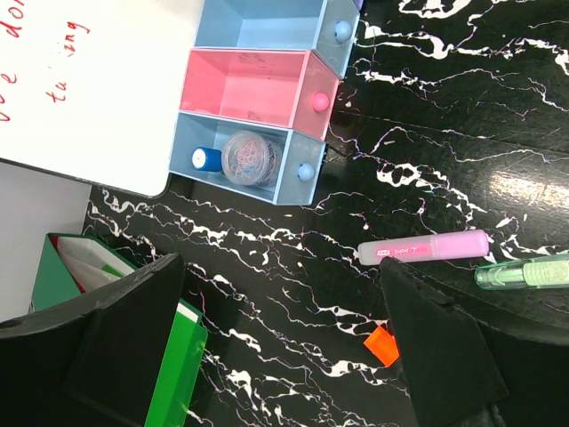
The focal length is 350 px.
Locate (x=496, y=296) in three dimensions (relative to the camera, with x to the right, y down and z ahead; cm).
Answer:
(18.8, 7.1, 30.7)

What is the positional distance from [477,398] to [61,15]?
22.48 inches

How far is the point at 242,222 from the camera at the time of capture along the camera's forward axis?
45.2 cm

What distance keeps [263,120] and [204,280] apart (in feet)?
0.755

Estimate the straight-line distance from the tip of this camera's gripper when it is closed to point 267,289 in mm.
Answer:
289

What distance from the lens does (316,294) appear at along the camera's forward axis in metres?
0.395

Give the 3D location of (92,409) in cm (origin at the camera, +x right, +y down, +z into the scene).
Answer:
(-4.5, 4.5, 8.0)

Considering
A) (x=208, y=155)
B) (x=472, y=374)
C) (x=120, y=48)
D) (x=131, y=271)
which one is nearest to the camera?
(x=472, y=374)

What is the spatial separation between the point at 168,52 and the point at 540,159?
0.447 meters

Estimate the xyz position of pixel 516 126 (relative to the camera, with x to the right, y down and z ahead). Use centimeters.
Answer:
(20.5, -8.0, 30.4)

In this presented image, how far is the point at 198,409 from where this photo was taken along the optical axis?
479 millimetres

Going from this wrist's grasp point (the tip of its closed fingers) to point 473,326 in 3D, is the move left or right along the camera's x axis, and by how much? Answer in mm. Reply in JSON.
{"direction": "right", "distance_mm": 44}

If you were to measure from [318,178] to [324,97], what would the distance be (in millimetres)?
90

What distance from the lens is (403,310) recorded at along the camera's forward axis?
12.1 centimetres

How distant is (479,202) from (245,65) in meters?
0.295

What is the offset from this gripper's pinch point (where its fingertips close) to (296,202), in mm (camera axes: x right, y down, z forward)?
(13, -35, 226)

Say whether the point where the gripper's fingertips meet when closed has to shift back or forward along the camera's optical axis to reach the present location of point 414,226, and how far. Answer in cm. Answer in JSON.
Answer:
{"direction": "forward", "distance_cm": 19.5}

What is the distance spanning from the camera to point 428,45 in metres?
0.343

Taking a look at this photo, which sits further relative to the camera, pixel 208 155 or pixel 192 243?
pixel 192 243

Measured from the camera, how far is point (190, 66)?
41.2 centimetres

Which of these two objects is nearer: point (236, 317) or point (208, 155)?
point (208, 155)

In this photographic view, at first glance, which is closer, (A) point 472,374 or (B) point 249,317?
(A) point 472,374

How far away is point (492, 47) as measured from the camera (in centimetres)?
31.5

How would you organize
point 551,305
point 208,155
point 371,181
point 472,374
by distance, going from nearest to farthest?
point 472,374 → point 551,305 → point 371,181 → point 208,155

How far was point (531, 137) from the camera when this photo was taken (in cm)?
29.8

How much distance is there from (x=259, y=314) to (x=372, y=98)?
28.6 cm

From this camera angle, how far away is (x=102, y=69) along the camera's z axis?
17.86 inches
